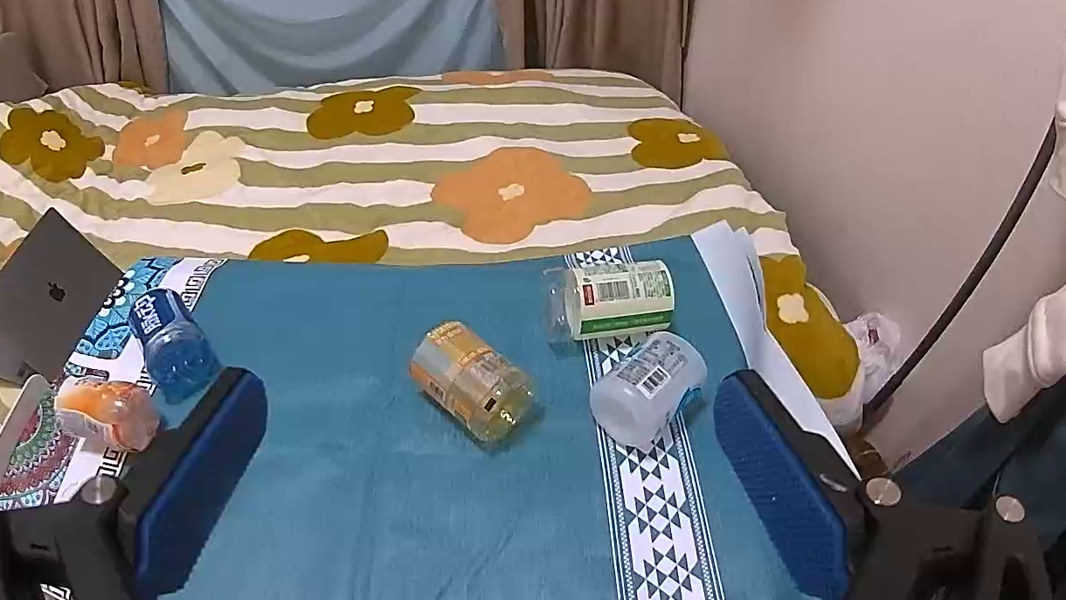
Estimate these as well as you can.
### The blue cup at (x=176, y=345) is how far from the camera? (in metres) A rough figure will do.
0.38 metres.

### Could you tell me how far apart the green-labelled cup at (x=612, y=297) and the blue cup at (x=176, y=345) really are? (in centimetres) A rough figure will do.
Close to 36 centimetres.

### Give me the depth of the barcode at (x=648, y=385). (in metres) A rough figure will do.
Roughly 0.34 metres from the viewpoint.

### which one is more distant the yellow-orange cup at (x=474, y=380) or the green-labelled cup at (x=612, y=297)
Looks like the green-labelled cup.

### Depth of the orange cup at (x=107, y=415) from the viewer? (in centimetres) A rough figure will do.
Estimated at 32 centimetres.

